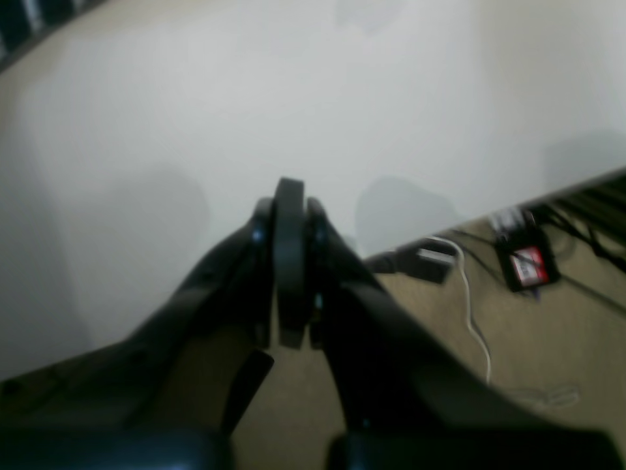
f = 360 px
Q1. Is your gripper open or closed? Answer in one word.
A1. Closed

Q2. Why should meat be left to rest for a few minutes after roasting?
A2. Resting helps the meat hold on to its juices when it is sliced.

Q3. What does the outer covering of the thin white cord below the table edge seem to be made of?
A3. Plastic or rubber

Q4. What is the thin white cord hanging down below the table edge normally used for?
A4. Carrying power or data

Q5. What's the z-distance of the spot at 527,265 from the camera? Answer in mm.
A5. 788

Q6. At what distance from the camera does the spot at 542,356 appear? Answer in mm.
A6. 959

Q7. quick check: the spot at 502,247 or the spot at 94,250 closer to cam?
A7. spot at 94,250

